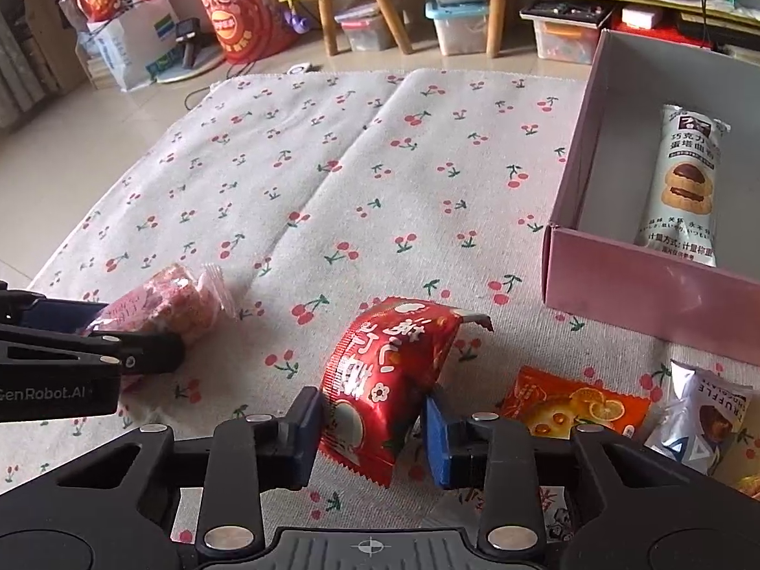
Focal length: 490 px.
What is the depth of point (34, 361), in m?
0.11
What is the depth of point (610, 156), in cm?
23.7
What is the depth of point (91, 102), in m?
1.62
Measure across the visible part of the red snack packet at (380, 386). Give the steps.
Real size ≈ 5.3 cm
Edges: (333, 459), (436, 303)
Apparent size = √((436 − 333)² + (459 − 303)²) = 187 px
